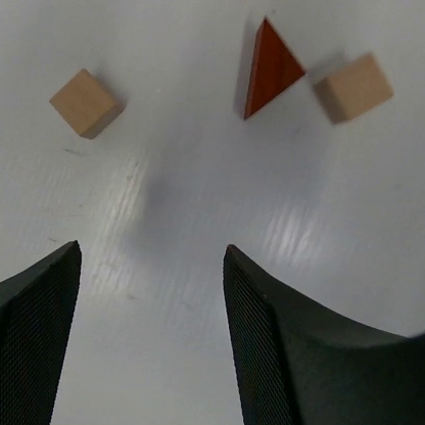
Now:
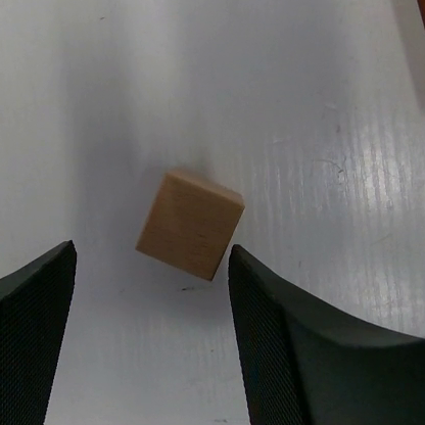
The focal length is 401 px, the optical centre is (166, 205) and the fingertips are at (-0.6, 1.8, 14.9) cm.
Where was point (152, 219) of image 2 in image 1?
[66, 89]
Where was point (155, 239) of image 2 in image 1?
[62, 101]
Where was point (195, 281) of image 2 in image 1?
[75, 141]
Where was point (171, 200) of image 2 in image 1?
[80, 84]
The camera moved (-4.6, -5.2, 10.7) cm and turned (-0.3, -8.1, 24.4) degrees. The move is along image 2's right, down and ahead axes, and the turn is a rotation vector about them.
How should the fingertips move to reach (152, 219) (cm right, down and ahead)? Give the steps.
Match in image 1: (66, 89)
Lens distortion: small
Without the rotation = (66, 89) rotated by (0.3, 8.1, -24.4) degrees = (85, 129)
Disparity in y = 129 - 219 = -90 px
Pixels from centre = 129 - 205 = -76 px
Depth = (focal length · move down - pixels from centre · move ahead) / disparity = (401 · (-5.2) - (-76) · 10.7) / (-90) = (-2085.2 - (-813.2)) / (-90) = -1272 / (-90) = 14.1 cm
Right of the camera = (x - centre x) · depth / focal length = (152 - 166) · 14.1 / 401 = -0.5 cm
Down from the camera = (y - centre y) · depth / focal length = (219 - 205) · 14.1 / 401 = 0.5 cm
Offset = (right, down, depth) - fingertips = (-0.5, 0.5, 14.1) - (-0.6, 1.8, 14.9) = (0.1, -1.3, -0.8) cm
Is that point where the fingertips would close? maybe
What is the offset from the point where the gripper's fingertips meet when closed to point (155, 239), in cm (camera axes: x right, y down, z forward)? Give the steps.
Match in image 1: (62, 101)
Lens distortion: small
Without the rotation = (62, 101) rotated by (0.3, 8.1, -24.4) degrees = (86, 141)
Disparity in y = 141 - 239 = -98 px
Pixels from centre = 141 - 205 = -64 px
Depth = (focal length · move down - pixels from centre · move ahead) / disparity = (401 · (-5.2) - (-64) · 10.7) / (-98) = (-2085.2 - (-684.8)) / (-98) = -1400.4 / (-98) = 14.3 cm
Right of the camera = (x - centre x) · depth / focal length = (155 - 166) · 14.3 / 401 = -0.4 cm
Down from the camera = (y - centre y) · depth / focal length = (239 - 205) · 14.3 / 401 = 1.2 cm
Offset = (right, down, depth) - fingertips = (-0.4, 1.2, 14.3) - (-0.6, 1.8, 14.9) = (0.2, -0.6, -0.6) cm
Is that point where the fingertips would close? yes
